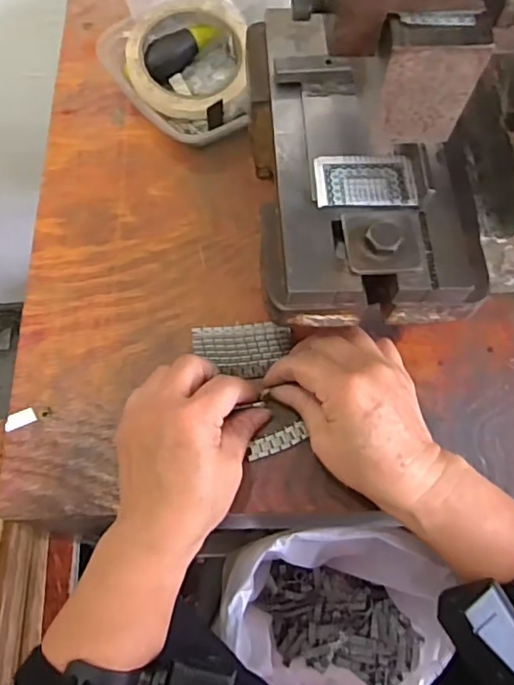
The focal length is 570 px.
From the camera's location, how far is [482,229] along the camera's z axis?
359mm

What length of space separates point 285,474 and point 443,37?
25.5 centimetres

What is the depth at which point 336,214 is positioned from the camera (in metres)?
0.33

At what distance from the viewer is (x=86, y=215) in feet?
1.44

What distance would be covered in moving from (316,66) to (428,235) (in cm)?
13.0

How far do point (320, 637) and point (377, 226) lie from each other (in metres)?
0.80

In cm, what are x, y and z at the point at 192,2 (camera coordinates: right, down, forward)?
(-5.2, -27.7, 46.4)

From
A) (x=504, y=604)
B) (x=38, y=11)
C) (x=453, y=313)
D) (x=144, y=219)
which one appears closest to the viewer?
(x=504, y=604)

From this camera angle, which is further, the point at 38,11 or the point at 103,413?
the point at 38,11

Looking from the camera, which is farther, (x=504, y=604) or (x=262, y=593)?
(x=262, y=593)

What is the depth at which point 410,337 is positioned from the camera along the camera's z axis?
41.4 cm

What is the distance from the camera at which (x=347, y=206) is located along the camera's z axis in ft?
1.09

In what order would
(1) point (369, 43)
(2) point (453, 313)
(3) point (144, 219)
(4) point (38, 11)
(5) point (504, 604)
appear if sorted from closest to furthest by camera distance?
1. (1) point (369, 43)
2. (5) point (504, 604)
3. (2) point (453, 313)
4. (3) point (144, 219)
5. (4) point (38, 11)

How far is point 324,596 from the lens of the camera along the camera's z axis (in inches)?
37.61

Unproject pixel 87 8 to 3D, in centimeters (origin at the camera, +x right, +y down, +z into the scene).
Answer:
(-15.8, -31.1, 52.6)

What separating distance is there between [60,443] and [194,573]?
72.6 centimetres

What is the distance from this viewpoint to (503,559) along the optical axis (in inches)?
12.27

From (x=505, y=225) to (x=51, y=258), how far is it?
31.1cm

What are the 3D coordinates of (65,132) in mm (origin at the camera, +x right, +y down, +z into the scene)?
(-157, -173, 465)

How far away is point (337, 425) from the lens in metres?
0.33

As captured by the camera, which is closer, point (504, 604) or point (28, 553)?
point (504, 604)

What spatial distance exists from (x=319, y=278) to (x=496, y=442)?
0.18 m

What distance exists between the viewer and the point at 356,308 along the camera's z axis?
0.34 metres
